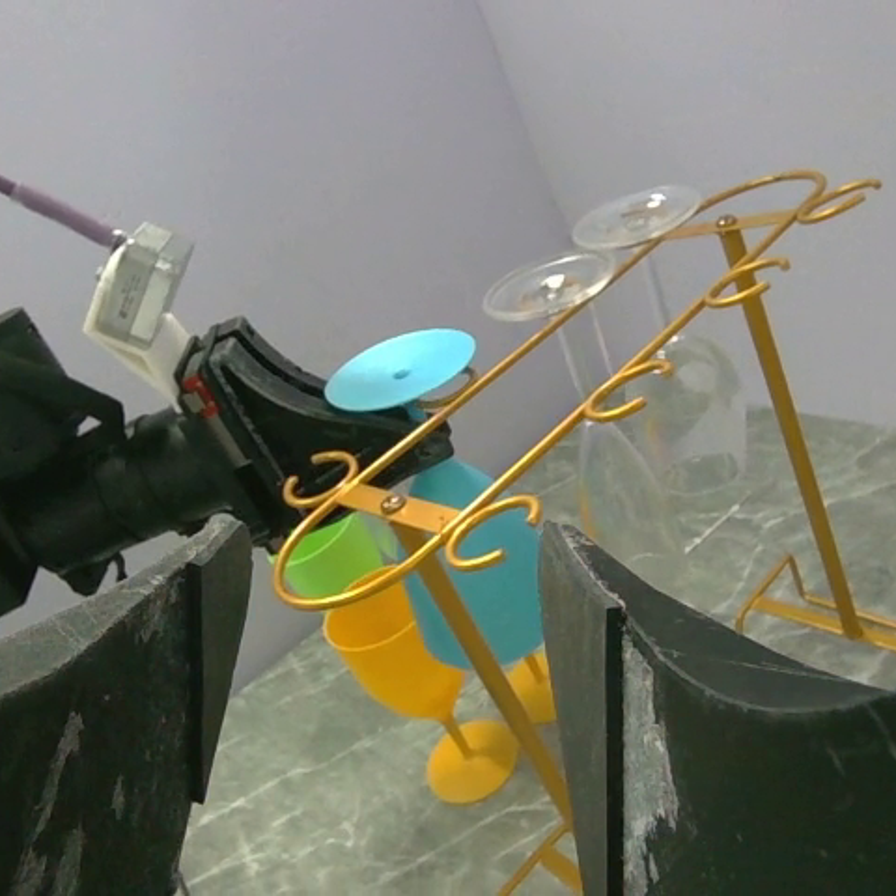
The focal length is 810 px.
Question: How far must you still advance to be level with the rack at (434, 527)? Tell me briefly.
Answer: 7.5 cm from the fingertips.

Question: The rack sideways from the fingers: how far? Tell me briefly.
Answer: About 0.9 cm to the right, I think.

